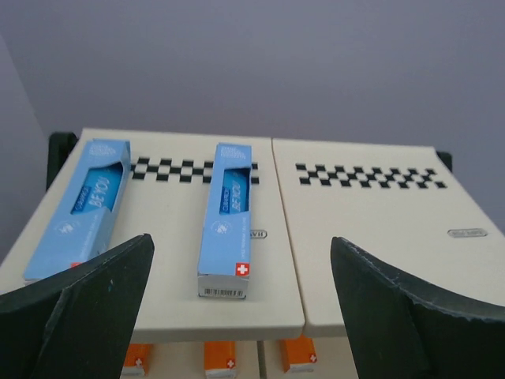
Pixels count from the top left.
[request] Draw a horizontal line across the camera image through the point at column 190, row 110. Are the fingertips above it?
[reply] No.
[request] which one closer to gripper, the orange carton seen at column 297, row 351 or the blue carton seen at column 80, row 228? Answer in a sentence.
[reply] Checking the orange carton seen at column 297, row 351 against the blue carton seen at column 80, row 228, the one nearer my gripper is the blue carton.
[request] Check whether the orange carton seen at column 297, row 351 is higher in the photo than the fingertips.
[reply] No.
